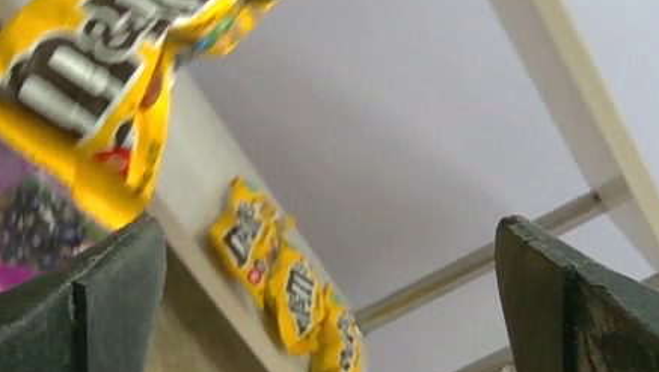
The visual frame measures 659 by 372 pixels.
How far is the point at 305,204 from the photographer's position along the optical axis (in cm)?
77.3

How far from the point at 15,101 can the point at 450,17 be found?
2.085 feet

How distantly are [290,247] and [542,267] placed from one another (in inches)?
17.66

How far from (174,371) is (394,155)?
37.4cm

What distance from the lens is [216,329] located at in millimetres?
551

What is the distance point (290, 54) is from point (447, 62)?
184mm

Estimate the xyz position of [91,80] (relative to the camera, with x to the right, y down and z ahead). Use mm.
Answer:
(-62, -27, 169)

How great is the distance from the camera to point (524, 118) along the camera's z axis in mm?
718

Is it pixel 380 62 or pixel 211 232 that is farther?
pixel 380 62

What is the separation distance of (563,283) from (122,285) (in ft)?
0.25

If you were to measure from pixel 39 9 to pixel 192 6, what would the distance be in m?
0.04

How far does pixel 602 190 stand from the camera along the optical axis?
0.55 metres

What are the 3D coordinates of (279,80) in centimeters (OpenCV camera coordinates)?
(-5.9, -12.6, 77.8)

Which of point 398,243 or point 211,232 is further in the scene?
point 398,243

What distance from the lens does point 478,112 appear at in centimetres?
72.8

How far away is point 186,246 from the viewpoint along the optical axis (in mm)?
450

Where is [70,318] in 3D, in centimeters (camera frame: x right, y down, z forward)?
(-3.9, 2.0, 9.8)

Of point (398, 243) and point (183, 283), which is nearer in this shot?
point (183, 283)

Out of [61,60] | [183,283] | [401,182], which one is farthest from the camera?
[401,182]

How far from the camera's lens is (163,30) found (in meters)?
0.18

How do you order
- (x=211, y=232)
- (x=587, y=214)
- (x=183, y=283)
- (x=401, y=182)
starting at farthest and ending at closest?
1. (x=401, y=182)
2. (x=587, y=214)
3. (x=183, y=283)
4. (x=211, y=232)

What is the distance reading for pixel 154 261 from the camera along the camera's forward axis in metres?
0.14

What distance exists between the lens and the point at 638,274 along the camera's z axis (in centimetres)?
68.2
